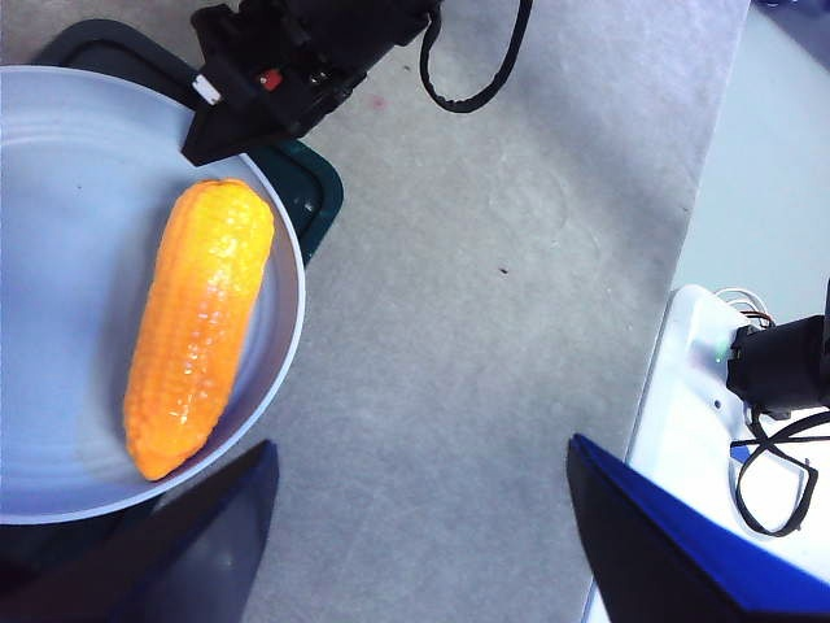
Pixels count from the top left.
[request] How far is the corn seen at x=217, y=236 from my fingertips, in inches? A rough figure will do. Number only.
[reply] 7
